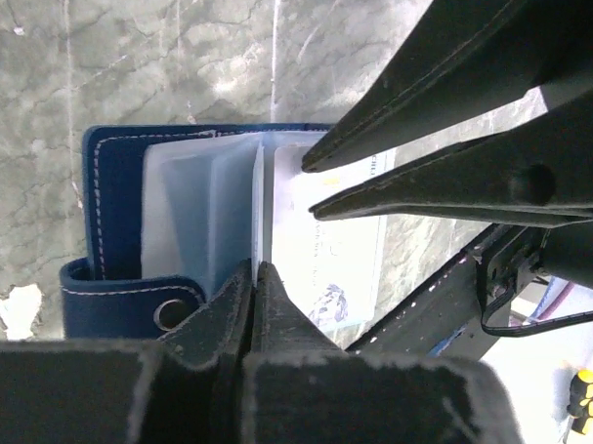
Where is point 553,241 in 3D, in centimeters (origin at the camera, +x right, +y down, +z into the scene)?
(21.6, 1.6, 36.3)

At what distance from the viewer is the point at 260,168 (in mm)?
141

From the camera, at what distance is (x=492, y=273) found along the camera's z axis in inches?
13.44

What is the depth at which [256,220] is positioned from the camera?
0.14m

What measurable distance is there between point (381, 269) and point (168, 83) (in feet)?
0.55

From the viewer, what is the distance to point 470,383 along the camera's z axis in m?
0.03

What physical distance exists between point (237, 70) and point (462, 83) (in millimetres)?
87

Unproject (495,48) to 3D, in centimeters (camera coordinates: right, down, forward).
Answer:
(4.3, -3.8, 9.3)

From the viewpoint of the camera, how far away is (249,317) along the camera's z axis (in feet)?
0.31

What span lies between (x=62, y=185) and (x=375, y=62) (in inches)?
5.95

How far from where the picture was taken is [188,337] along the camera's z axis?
0.263 ft

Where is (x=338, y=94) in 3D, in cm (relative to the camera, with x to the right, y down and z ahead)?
(1.9, -5.9, 19.7)

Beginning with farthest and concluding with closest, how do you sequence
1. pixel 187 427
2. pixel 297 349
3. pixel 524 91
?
pixel 524 91 → pixel 297 349 → pixel 187 427

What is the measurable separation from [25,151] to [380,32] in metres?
0.16

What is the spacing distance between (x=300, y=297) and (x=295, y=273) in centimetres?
1.2

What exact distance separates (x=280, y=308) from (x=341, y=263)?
3.43 inches

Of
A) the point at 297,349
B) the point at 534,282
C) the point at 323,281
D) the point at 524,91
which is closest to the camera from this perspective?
the point at 297,349

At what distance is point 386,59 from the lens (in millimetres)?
210

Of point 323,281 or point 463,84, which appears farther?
point 323,281

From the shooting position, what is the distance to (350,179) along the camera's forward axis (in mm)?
170

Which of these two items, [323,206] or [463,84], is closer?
[463,84]

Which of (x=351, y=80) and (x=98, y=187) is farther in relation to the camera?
(x=351, y=80)

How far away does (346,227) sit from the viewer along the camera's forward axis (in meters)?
0.18
